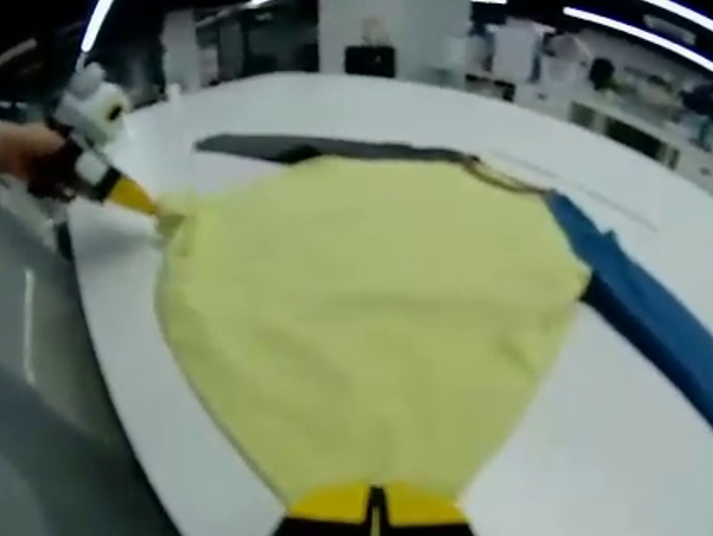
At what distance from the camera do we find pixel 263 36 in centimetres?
413.3

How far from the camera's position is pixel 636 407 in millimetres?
159

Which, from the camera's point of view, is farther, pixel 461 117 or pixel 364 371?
pixel 461 117

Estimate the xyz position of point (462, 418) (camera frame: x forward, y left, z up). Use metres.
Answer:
(0.164, -0.055, -0.077)

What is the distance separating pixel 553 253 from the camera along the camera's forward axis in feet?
0.916

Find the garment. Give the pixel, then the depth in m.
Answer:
(363, 304), 0.234 m

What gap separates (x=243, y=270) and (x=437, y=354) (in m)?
0.160

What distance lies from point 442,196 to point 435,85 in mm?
2882

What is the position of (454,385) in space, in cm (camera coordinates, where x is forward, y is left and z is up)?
(18.2, -5.4, -6.4)

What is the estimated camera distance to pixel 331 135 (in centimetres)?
56.9

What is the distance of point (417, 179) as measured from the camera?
15.80 inches

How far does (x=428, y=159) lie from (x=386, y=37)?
262.5 cm

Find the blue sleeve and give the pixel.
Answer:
(691, 354)

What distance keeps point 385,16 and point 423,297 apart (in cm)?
295.7

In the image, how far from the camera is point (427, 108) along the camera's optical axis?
2.587ft

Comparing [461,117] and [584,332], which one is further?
[461,117]

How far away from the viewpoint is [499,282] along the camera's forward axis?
250 millimetres

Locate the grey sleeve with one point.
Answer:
(321, 149)

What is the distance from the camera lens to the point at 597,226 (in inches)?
13.51
